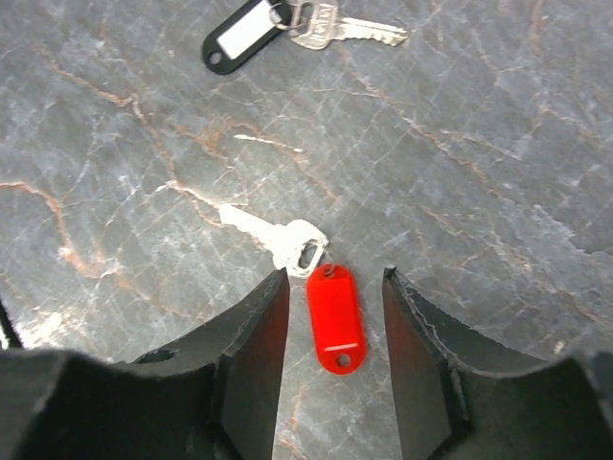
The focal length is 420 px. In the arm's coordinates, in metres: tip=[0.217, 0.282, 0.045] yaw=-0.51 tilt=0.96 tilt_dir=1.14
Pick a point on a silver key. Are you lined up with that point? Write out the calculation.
Silver key: at (329, 28)
Going straight down, the gripper lands at: (344, 274)
Error right in the picture ~ -0.008 m
Error up in the picture ~ 0.112 m
Picture right, in the arm's axes = (cos(yaw), sin(yaw)) = (cos(-0.51), sin(-0.51)) = (0.873, -0.488)
Picture up, in the arm's axes = (-sin(yaw), cos(yaw)) = (0.488, 0.873)
Move = error right * picture right + error up * picture up = -0.008 * (0.873, -0.488) + 0.112 * (0.488, 0.873) = (0.048, 0.102) m
Goal = tip + move = (0.217, 0.282) + (0.048, 0.102) = (0.265, 0.384) m
Distance to move = sqrt(0.048**2 + 0.102**2) = 0.113 m
Lined up (within 0.02 m)? 0.113 >= 0.02, so no
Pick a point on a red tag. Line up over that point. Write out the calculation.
Red tag: at (337, 328)
Going straight down, the gripper lands at: (344, 274)
Error right in the picture ~ -0.003 m
Error up in the picture ~ -0.023 m
Picture right, in the arm's axes = (cos(yaw), sin(yaw)) = (cos(-0.51), sin(-0.51)) = (0.873, -0.488)
Picture up, in the arm's axes = (-sin(yaw), cos(yaw)) = (0.488, 0.873)
Move = error right * picture right + error up * picture up = -0.003 * (0.873, -0.488) + (-0.023) * (0.488, 0.873) = (-0.014, -0.019) m
Goal = tip + move = (0.217, 0.282) + (-0.014, -0.019) = (0.203, 0.263) m
Distance to move = sqrt((-0.014)**2 + (-0.019)**2) = 0.024 m
Lined up before moving (within 0.02 m)? 0.024 >= 0.02, so no
